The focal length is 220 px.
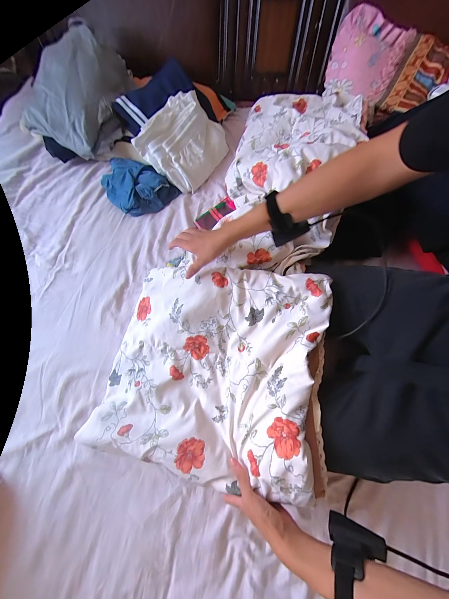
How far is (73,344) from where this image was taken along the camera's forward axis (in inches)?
22.74

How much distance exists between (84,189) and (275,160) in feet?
1.985

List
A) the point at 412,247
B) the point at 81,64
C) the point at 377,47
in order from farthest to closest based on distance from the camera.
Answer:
the point at 377,47
the point at 81,64
the point at 412,247

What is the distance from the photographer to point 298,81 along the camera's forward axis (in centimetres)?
86.2

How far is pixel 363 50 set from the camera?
713 mm

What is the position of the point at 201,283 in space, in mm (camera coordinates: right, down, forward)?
(-51, -35, 494)

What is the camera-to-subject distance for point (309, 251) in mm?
538

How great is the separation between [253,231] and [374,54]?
2.747 ft

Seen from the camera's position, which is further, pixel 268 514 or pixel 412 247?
pixel 412 247

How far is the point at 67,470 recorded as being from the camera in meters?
0.485

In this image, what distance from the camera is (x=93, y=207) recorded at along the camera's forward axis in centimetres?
70.3

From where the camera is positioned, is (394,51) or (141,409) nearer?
(141,409)

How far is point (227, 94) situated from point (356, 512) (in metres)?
1.250

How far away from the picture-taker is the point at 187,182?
0.690 metres

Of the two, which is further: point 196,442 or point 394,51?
point 394,51

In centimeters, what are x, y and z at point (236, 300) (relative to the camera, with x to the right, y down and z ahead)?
(2.7, 0.2, 48.8)

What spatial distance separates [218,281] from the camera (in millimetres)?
490

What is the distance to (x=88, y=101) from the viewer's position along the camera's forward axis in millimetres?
628

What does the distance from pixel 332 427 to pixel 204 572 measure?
384mm

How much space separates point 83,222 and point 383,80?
3.345 feet

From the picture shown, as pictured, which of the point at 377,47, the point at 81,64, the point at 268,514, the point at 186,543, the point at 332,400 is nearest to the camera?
the point at 268,514

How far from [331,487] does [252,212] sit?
22.84 inches

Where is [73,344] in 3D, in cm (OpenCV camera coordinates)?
(-39.3, 11.6, 57.8)
